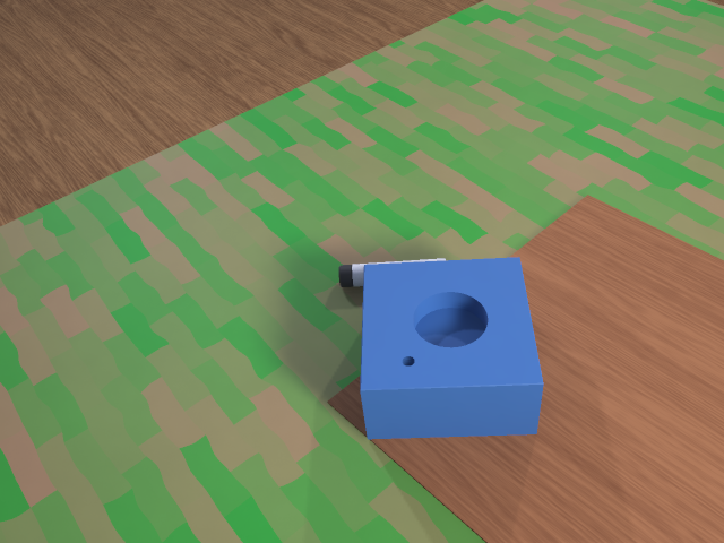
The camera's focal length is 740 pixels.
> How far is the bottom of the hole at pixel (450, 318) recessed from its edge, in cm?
1.4 centimeters
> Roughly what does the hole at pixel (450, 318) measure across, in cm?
4.2 centimeters
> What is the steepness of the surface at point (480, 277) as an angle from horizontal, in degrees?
0 deg
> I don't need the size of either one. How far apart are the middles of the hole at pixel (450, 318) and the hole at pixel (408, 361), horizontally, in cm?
3.8 centimeters
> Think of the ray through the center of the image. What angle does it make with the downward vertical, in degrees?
46 deg
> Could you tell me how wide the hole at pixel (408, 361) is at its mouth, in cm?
0.7 centimeters
